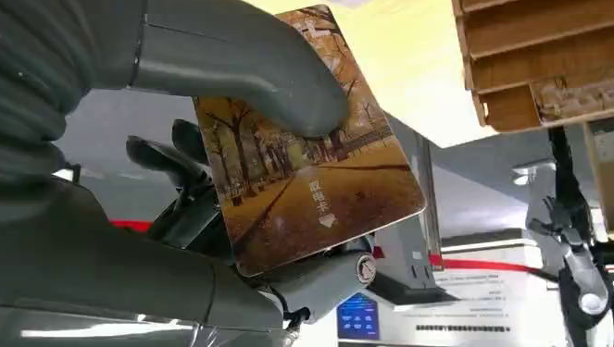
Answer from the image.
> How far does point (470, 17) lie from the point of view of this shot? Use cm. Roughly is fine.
The camera is 23 centimeters from point (470, 17).
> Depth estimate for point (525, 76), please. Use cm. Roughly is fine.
It's about 23 centimeters away.
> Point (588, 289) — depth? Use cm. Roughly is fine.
It's 155 centimeters away.
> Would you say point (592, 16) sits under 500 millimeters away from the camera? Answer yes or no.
yes
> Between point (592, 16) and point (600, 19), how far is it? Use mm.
They're about 5 millimeters apart.
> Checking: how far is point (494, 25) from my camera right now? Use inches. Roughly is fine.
Point (494, 25) sits about 9 inches away.
